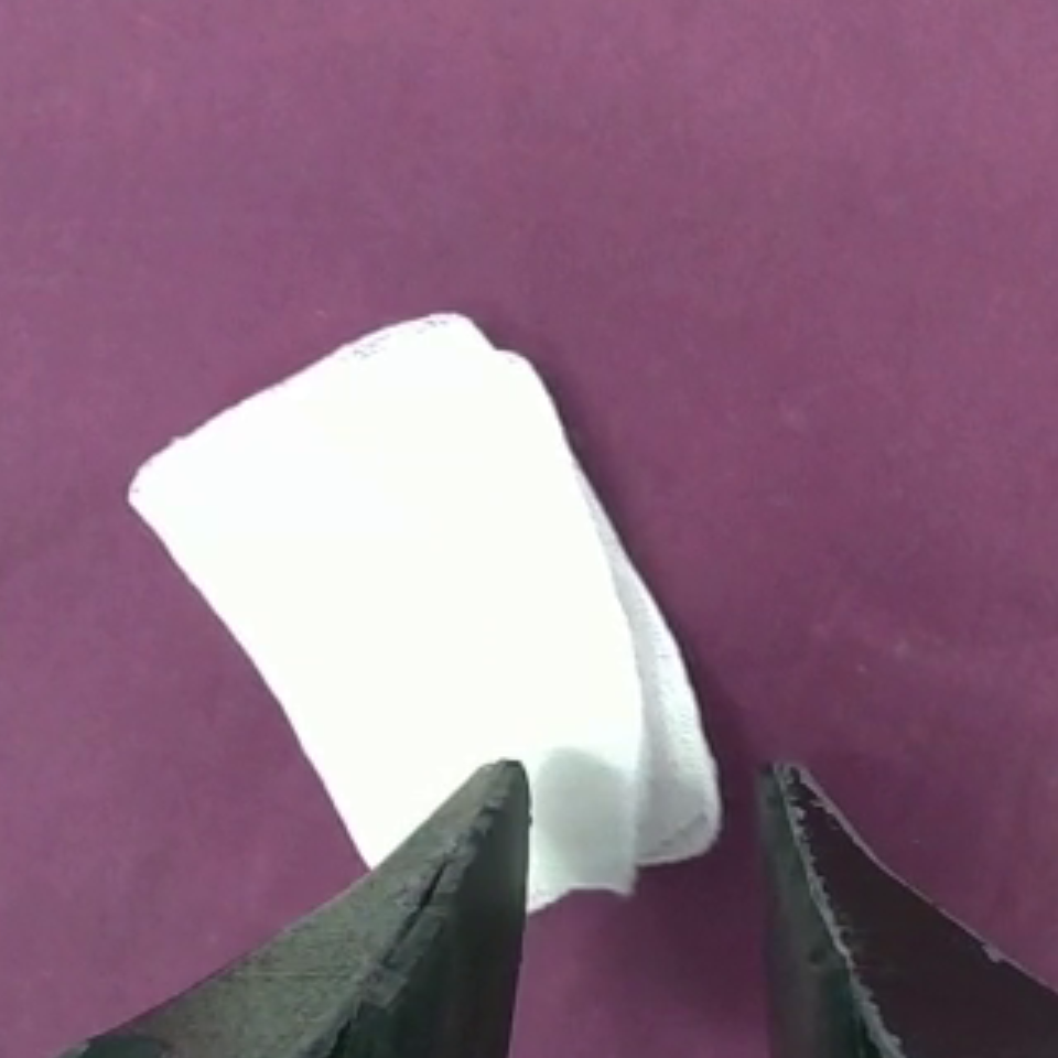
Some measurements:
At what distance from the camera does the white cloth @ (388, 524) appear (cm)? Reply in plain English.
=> Depth: 16.2 centimeters.
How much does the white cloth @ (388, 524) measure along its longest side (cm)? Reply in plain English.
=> 7.3 centimeters, roughly.
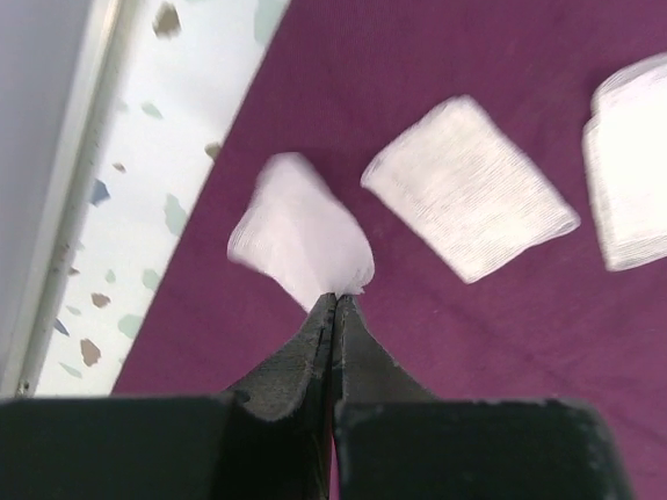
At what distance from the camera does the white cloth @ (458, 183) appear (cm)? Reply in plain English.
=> Depth: 17.2 centimeters.
